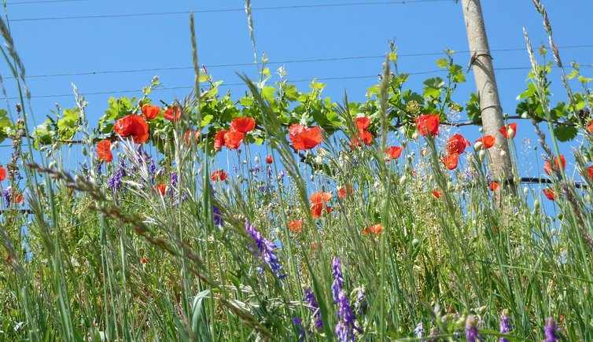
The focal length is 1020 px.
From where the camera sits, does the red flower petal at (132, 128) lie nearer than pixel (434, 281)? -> no
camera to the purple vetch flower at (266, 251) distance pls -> Roughly 109.5 centimeters.
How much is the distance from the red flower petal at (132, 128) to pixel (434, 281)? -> I get 73.9 centimeters.
